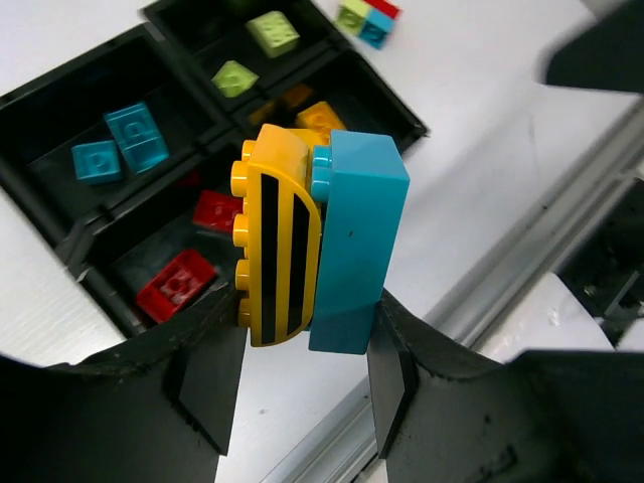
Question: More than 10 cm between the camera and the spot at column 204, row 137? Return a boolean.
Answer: true

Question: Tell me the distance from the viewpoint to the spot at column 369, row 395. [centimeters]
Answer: It's roughly 39.6 cm from the lens.

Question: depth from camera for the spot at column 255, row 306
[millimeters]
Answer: I'd say 121 mm.

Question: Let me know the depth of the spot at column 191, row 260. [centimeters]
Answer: Approximately 34.3 cm.

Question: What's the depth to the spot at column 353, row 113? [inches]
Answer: The spot at column 353, row 113 sits about 17.7 in away.

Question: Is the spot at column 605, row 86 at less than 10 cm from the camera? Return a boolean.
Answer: false

